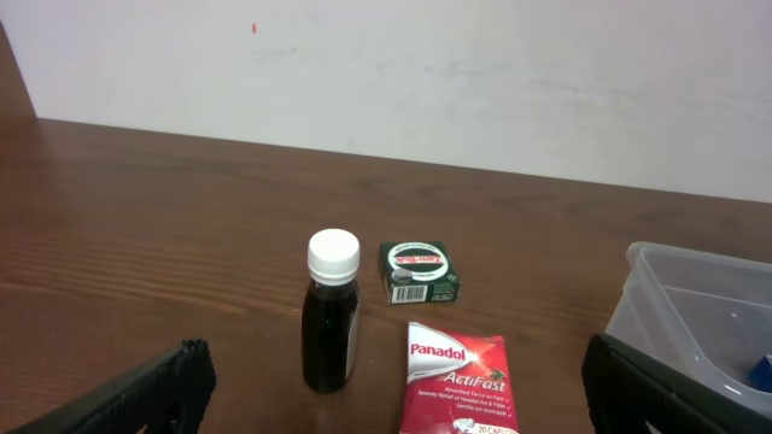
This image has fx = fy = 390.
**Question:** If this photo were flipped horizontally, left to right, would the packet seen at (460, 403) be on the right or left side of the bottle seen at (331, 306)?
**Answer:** left

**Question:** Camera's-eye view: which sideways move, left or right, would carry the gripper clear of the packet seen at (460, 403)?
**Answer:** left

